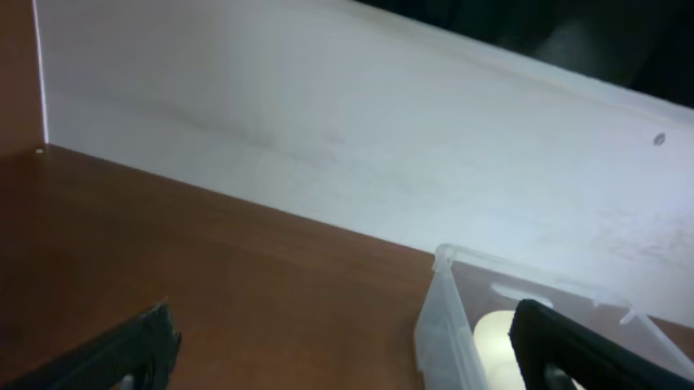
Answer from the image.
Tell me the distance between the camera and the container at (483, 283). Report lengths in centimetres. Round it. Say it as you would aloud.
forty-eight centimetres
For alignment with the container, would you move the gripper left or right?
right
